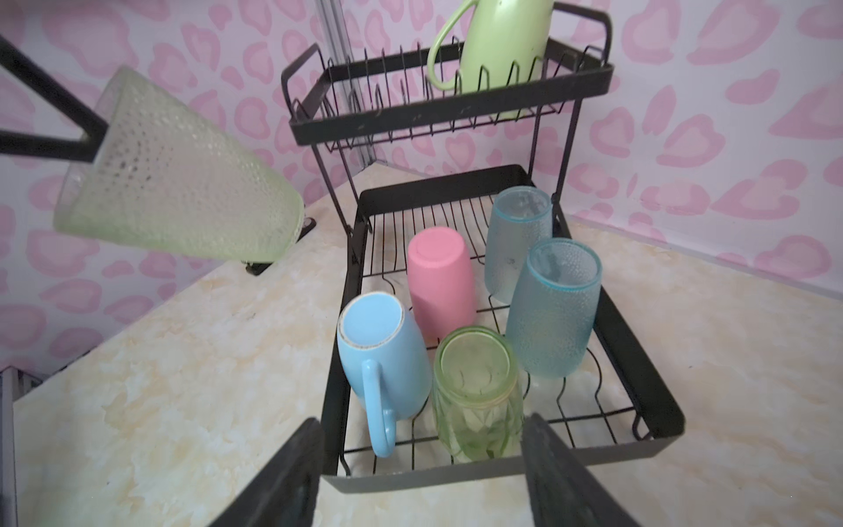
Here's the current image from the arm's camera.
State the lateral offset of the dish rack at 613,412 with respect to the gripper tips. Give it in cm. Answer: Maybe 18.0 cm to the right.
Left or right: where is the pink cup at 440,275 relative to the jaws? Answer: Should be right.
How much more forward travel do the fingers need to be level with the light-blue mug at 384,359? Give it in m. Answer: The light-blue mug at 384,359: 0.117 m.
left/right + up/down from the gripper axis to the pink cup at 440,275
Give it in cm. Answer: The sideways and vertical offset from the gripper's axis to the pink cup at 440,275 is 2.4 cm to the right and 5.0 cm down.
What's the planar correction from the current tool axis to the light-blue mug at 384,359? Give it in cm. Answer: The gripper should go 2.5 cm to the left and 8.1 cm down.
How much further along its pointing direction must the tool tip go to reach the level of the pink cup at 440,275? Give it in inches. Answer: Approximately 7.5 in.
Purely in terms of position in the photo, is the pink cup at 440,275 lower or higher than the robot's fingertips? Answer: The pink cup at 440,275 is higher in the photo.
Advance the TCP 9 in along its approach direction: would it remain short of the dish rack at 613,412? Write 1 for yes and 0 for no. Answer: 0
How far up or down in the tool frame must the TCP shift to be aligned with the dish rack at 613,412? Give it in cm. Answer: The TCP, moving up or down in the end effector's frame to center on the dish rack at 613,412, needs to go 14.7 cm down.
